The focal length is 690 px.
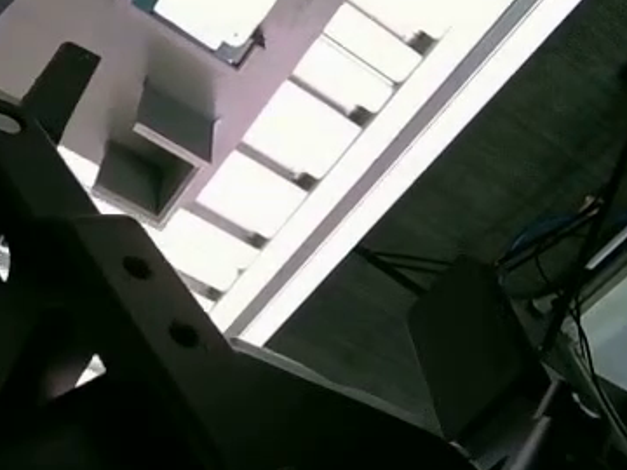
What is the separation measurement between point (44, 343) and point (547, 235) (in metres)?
1.292

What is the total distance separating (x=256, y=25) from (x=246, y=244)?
0.120 metres

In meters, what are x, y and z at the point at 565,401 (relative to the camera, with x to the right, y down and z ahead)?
(0.040, 0.027, 0.117)

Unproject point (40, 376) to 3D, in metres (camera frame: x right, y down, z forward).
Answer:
(-0.038, 0.020, 0.093)

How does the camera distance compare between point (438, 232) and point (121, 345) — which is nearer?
point (121, 345)

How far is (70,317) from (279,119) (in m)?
0.225

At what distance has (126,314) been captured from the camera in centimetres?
7.7

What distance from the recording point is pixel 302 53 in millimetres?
279

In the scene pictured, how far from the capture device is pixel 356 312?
146.4cm

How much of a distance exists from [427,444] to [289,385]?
21mm

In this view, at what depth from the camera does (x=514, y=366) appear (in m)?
0.124

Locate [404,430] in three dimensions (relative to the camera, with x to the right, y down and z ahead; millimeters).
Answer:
(12, 25, 92)

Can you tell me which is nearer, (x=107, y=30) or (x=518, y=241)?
(x=107, y=30)

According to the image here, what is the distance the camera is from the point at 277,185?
1.056 ft

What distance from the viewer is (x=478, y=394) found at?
4.96 inches

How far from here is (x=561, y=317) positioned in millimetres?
1100

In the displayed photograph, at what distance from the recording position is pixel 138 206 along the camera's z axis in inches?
10.64

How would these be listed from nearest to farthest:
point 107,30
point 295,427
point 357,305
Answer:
1. point 295,427
2. point 107,30
3. point 357,305

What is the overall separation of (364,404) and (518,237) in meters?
1.354

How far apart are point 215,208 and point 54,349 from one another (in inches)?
9.29

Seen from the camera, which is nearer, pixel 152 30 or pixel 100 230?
pixel 100 230

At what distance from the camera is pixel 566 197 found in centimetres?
136.2

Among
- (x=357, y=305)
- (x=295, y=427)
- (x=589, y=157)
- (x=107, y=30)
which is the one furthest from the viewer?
(x=357, y=305)
